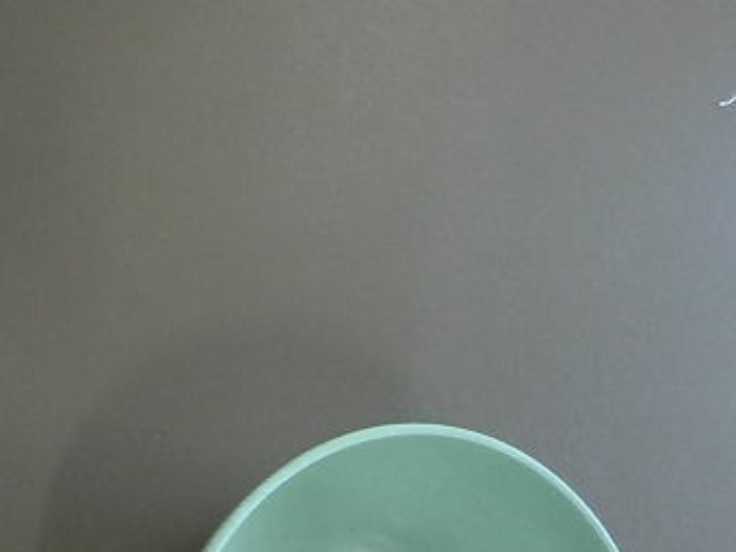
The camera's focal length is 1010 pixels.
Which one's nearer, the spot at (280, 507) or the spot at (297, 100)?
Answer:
spot at (280, 507)
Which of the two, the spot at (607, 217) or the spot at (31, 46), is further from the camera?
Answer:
spot at (607, 217)
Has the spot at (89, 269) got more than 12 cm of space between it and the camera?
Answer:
Yes
